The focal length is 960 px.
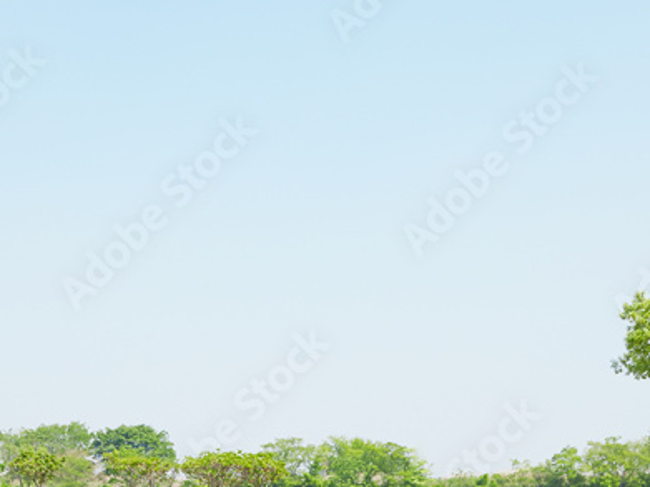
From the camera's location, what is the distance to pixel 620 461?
170ft

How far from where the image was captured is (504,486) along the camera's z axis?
43.3 m

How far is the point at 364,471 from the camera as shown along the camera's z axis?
2345 inches

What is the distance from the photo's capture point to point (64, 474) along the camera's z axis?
77397mm

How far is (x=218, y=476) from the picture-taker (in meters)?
37.2

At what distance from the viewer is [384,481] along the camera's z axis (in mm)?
45150

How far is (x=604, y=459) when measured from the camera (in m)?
49.4
